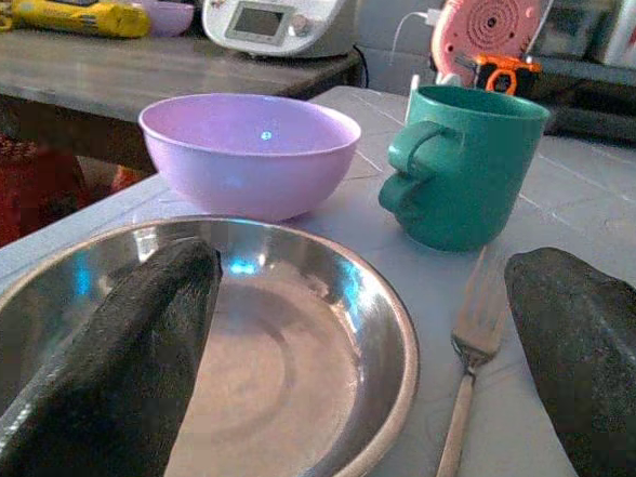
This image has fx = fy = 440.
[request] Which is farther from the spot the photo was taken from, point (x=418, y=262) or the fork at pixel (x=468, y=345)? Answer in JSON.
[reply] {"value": "point (x=418, y=262)"}
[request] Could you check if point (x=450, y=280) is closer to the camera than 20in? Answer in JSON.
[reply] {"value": true}
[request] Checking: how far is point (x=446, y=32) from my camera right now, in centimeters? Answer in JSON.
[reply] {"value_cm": 62.1}
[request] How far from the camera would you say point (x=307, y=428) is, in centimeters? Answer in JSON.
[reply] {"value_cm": 16.6}
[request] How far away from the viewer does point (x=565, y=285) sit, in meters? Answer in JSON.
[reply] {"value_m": 0.080}
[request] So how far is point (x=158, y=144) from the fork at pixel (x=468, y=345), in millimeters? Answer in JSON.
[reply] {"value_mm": 197}
